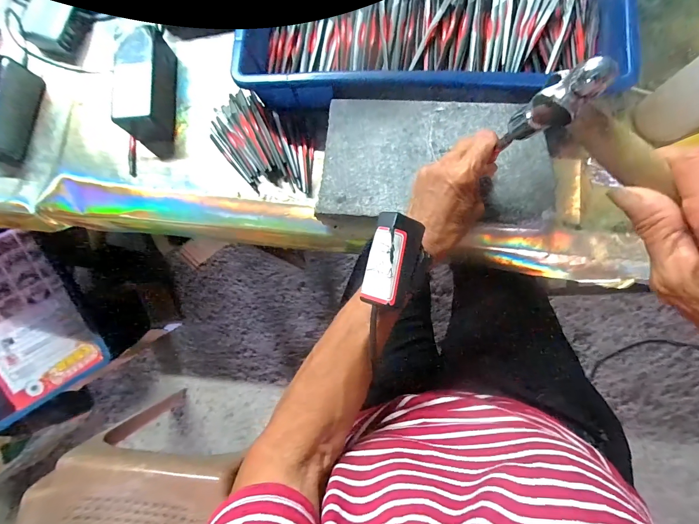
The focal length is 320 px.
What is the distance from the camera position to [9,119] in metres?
0.424

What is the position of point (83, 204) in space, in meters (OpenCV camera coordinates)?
(-0.362, -0.079, 0.435)

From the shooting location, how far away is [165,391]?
0.926m

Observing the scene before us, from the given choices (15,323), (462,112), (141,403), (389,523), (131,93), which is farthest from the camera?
(141,403)

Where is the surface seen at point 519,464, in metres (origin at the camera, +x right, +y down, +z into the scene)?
(0.122, 0.145, 0.229)

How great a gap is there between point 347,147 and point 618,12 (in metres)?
0.318

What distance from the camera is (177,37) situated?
0.443 m

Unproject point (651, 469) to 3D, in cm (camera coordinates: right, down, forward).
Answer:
(80.6, 55.3, 85.3)

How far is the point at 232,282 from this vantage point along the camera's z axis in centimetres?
94.4

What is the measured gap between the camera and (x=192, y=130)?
421 millimetres

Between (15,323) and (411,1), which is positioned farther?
(15,323)

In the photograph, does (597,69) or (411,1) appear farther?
(411,1)

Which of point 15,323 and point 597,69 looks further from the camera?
point 15,323

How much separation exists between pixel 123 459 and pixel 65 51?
0.622m

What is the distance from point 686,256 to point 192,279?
38.98 inches

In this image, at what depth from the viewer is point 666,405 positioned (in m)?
0.825

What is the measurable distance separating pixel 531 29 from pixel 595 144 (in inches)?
10.60

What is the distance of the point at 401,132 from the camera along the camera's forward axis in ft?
1.143

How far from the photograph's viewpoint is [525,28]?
0.350m

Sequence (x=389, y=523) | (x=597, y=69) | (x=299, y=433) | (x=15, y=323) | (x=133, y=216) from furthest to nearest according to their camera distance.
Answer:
1. (x=15, y=323)
2. (x=133, y=216)
3. (x=299, y=433)
4. (x=389, y=523)
5. (x=597, y=69)

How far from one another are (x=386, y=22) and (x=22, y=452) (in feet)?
3.767

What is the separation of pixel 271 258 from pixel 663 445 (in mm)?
1159

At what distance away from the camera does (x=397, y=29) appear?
0.360 metres
